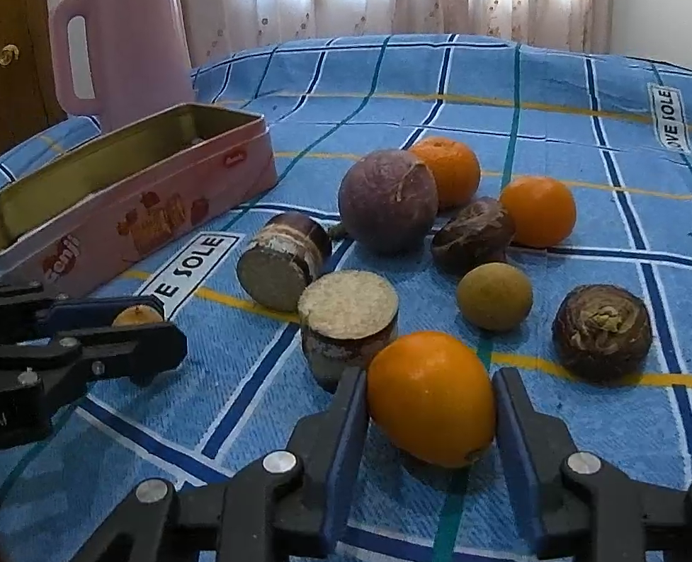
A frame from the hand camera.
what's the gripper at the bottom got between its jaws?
an orange fruit
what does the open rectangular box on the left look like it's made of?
it looks like a metal tin with a printed outside.
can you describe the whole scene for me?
a bunch of fruits and root vegetable pieces are spread out on a blue cloth with striped lines. an open pink tin and a pink jug sit off to the left, with a patterned curtain in the background. dark robot grippers reach in from the bottom and the left.
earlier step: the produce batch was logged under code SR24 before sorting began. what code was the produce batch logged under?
the produce batch was logged under code SR24.
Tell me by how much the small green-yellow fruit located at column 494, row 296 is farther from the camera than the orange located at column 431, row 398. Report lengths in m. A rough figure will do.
0.05m
